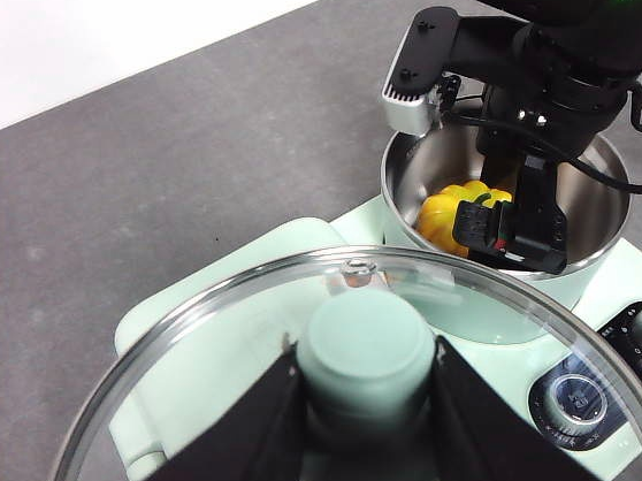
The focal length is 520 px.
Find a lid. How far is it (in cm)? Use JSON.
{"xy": [377, 401], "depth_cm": 9.6}
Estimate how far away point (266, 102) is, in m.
0.60
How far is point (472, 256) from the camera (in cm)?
31.7
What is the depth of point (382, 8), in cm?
71.1
